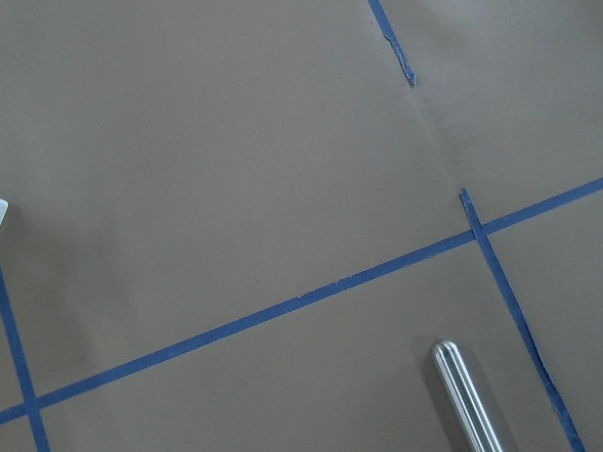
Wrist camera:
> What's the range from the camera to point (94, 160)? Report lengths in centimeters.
42.9 centimeters.
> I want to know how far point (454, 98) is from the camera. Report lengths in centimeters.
43.8 centimeters.
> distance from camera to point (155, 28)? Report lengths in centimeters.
45.5 centimeters.
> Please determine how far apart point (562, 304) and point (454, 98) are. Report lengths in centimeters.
20.5 centimeters.
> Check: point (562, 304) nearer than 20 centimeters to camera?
No.
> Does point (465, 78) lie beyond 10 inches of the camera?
Yes.
